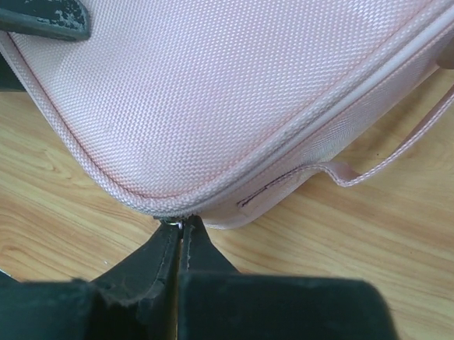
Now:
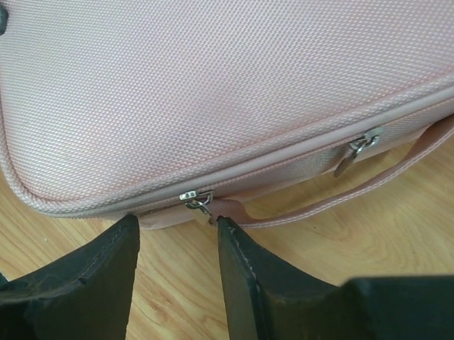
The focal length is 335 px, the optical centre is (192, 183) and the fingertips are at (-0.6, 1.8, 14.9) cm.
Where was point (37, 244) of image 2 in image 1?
[98, 269]
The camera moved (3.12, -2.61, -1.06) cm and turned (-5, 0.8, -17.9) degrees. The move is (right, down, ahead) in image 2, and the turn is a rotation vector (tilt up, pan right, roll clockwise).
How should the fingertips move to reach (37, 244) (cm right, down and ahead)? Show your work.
Match in image 1: (98, 269)
Lens distortion: small
Corrected for the turn = (98, 269) rotated by (5, -0.8, 17.9) degrees = (77, 206)
Disparity in x = 77 - 37 = 40 px
Pixels from centre = 77 - 192 = -115 px
Depth = (focal length · move right - pixels from centre · move ahead) / disparity = (335 · 3.12 - (-115) · (-1.06)) / 40 = (1045.2 - 121.9) / 40 = 923.3 / 40 = 23.1 cm
Right of the camera = (x - centre x) · depth / focal length = (37 - 192) · 23.1 / 335 = -10.7 cm
Down from the camera = (y - centre y) · depth / focal length = (244 - 183) · 23.1 / 335 = 4.2 cm
From the fingertips = (right, down, depth) - fingertips = (-10.7, 4.2, 23.1) - (-0.6, 1.8, 14.9) = (-10.1, 2.4, 8.2) cm
Between the fingers? no
